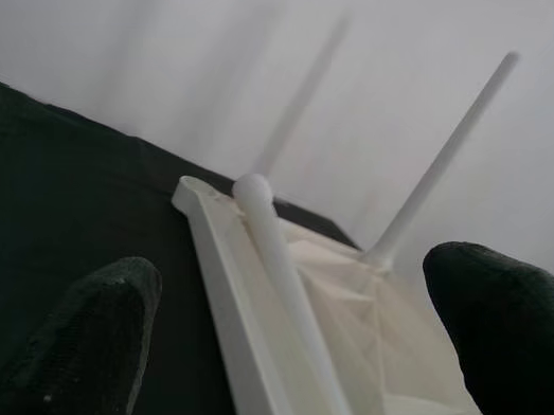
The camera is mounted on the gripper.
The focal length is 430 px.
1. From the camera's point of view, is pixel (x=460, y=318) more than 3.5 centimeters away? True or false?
True.
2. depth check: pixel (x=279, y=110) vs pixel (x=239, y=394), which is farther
Pixel (x=279, y=110).
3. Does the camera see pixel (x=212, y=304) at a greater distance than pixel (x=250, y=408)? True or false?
True.
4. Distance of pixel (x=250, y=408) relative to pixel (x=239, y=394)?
Roughly 1.5 centimeters.
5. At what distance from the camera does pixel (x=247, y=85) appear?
Roughly 72.2 centimeters.
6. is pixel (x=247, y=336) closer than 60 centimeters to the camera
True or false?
True.
